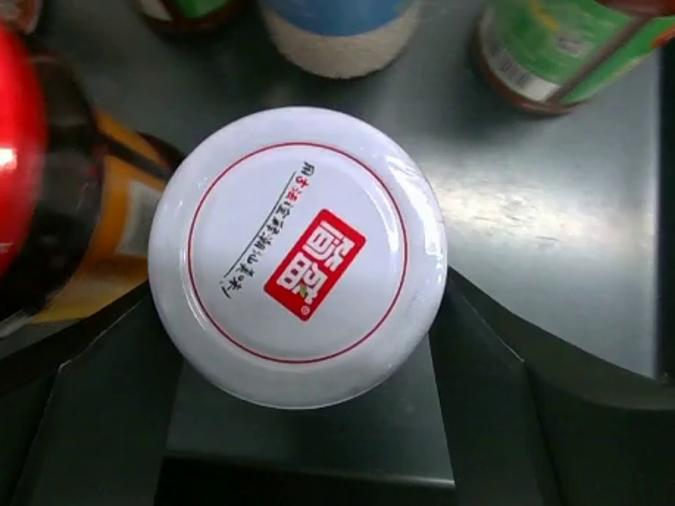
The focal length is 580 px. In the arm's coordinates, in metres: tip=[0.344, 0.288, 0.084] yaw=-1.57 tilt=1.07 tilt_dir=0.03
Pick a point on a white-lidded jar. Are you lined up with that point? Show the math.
White-lidded jar: pixel (299, 244)
Where the gripper would land, going straight down: (306, 280)
Gap right in the image ≈ 0.002 m
Gap up in the image ≈ 0.004 m
Image right, in the arm's axes = (cos(yaw), sin(yaw)) = (cos(-1.57), sin(-1.57)) = (0.001, -1.000)
Image up, in the arm's axes = (-sin(yaw), cos(yaw)) = (1.000, 0.001)
Move = gap right × image right + gap up × image up = 0.002 × (0.001, -1.000) + 0.004 × (1.000, 0.001) = (0.004, -0.002) m
New position = tip + move = (0.344, 0.288) + (0.004, -0.002) = (0.348, 0.286) m
Length of the move = √(0.004² + (-0.002)²) = 0.004 m
Lined up (within 0.02 m)? 0.004 < 0.02, so yes
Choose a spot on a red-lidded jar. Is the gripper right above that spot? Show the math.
Red-lidded jar: pixel (5, 200)
Where the gripper would land, going straight down: (306, 280)
Gap right in the image ≈ -0.041 m
Gap up in the image ≈ 0.008 m
Image right, in the arm's axes = (cos(yaw), sin(yaw)) = (cos(-1.57), sin(-1.57)) = (0.001, -1.000)
Image up, in the arm's axes = (-sin(yaw), cos(yaw)) = (1.000, 0.001)
Move = gap right × image right + gap up × image up = -0.041 × (0.001, -1.000) + 0.008 × (1.000, 0.001) = (0.008, 0.041) m
New position = tip + move = (0.344, 0.288) + (0.008, 0.041) = (0.352, 0.329) m
Length of the move = √(0.008² + 0.041²) = 0.042 m
Lined up (within 0.02 m)? 0.042 ≥ 0.02, so no
